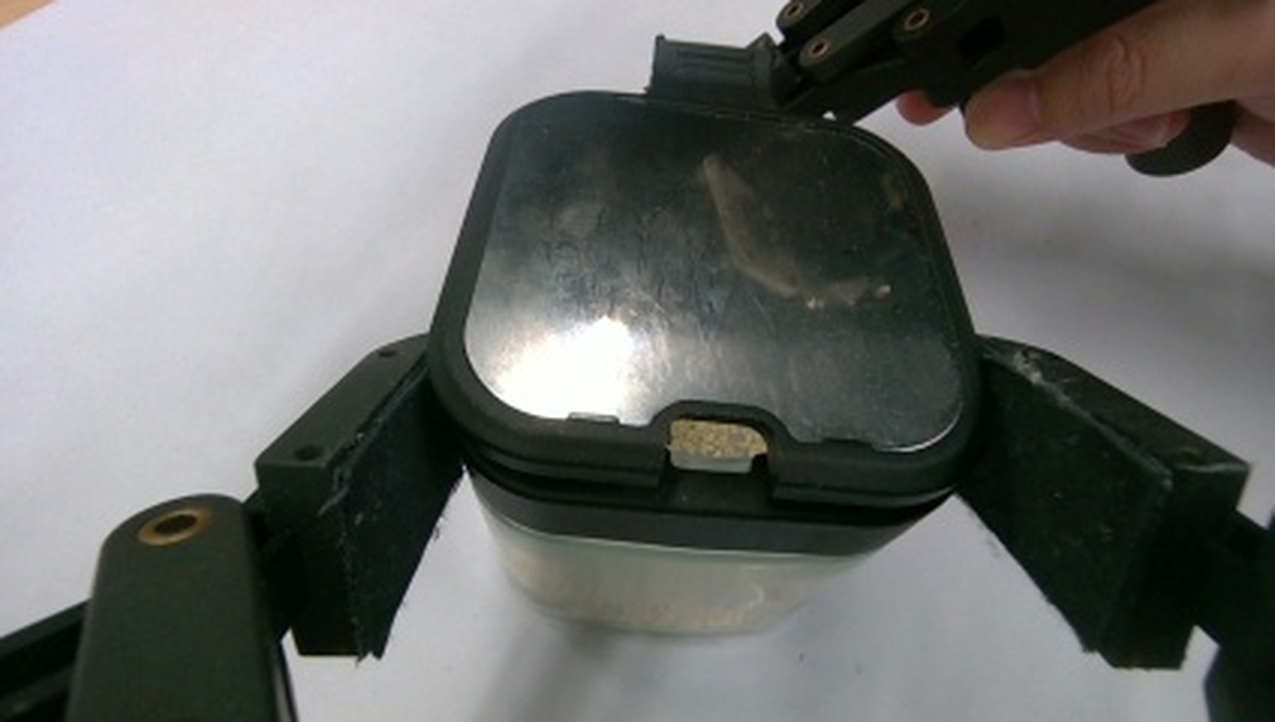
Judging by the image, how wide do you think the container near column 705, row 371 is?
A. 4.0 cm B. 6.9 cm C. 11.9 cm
B

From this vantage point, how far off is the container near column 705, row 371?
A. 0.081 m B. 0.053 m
A

